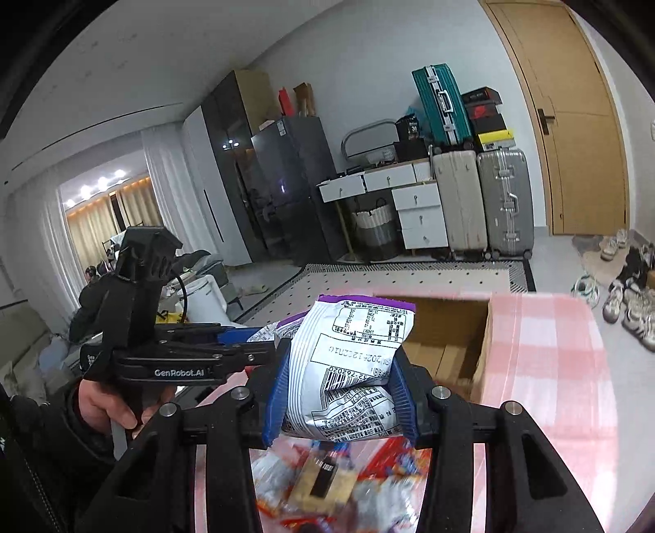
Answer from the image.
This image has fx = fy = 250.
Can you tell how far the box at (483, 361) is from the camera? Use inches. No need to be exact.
About 9 in
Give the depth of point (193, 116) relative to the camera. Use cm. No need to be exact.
About 246 cm
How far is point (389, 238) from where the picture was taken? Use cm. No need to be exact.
About 210 cm
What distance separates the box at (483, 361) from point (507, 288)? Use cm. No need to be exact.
About 129 cm
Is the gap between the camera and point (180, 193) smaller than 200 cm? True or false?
False
